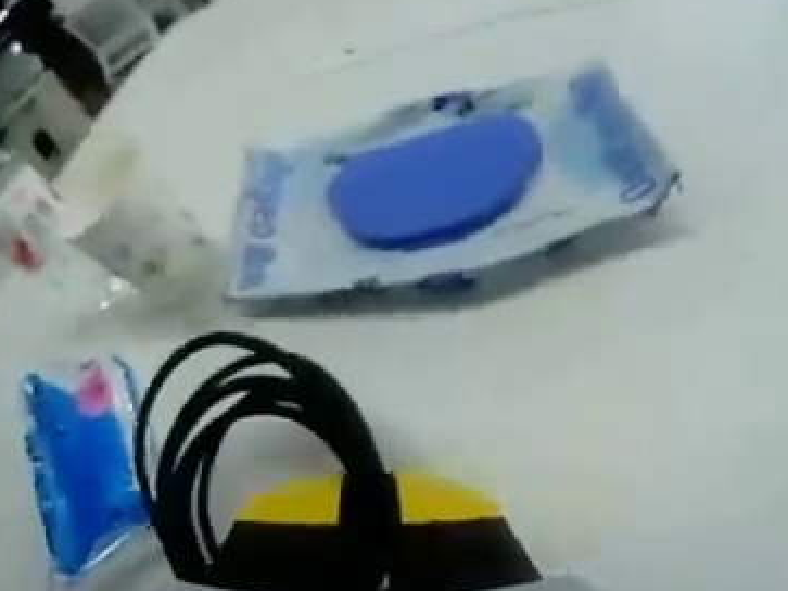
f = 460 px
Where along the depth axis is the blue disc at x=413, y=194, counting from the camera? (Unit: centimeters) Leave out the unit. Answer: 20.9
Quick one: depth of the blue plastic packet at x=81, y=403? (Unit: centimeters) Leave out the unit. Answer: 23.2
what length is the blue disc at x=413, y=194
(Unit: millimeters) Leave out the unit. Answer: 101
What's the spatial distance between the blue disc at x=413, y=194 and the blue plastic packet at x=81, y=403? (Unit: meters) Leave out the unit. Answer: 0.226
